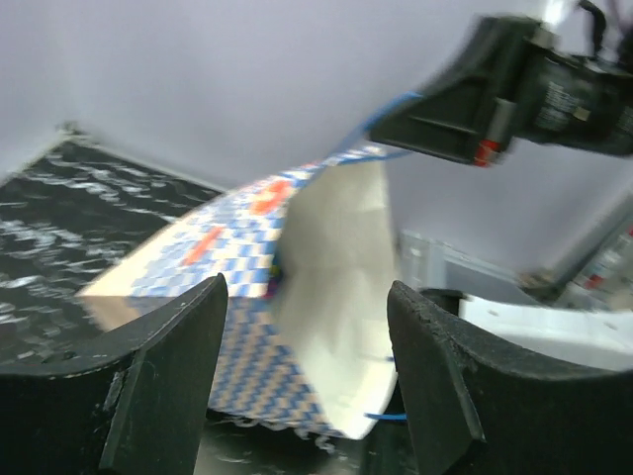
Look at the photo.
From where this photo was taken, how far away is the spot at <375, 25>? 53.4 centimetres
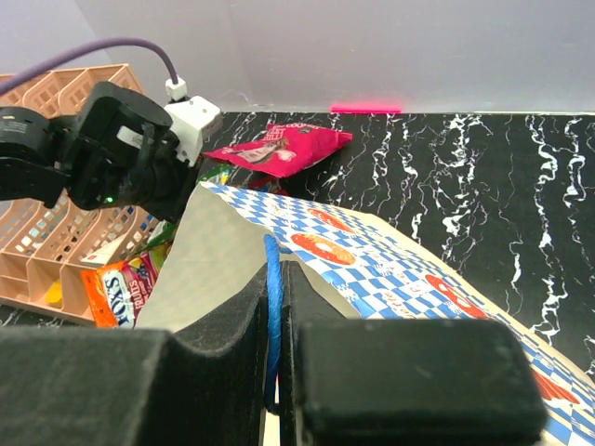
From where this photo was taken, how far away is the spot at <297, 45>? 76.6 centimetres
